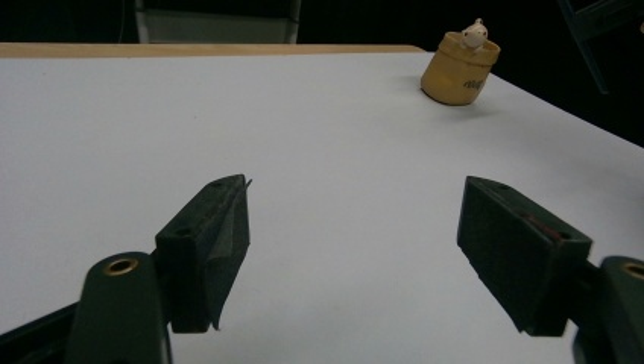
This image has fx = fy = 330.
Along the viewing direction, how far away is the cup near (459, 69)?
A) 67.8 cm B) 42.1 cm
B
How far should the jaws open to grab the cup near (459, 69)?
A) 7.3 cm B) 10.3 cm C) 5.1 cm D) 14.7 cm
A
